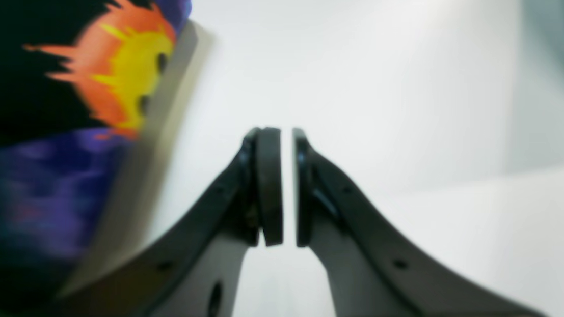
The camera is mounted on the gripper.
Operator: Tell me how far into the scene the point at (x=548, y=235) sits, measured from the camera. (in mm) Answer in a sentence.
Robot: Relative to the camera, the point at (x=548, y=235) sits at a depth of 223 mm.
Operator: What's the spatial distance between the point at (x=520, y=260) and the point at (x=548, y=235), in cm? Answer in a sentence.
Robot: As the crow flies, the point at (x=520, y=260) to the point at (x=548, y=235) is 3.7 cm.
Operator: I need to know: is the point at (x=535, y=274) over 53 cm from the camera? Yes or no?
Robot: No
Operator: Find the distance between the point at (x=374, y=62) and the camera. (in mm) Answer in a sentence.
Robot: The point at (x=374, y=62) has a depth from the camera of 247 mm.
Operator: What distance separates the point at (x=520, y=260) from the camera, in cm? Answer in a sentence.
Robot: The distance from the camera to the point at (x=520, y=260) is 21.4 cm.
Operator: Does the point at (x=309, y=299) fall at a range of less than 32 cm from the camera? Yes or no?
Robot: Yes
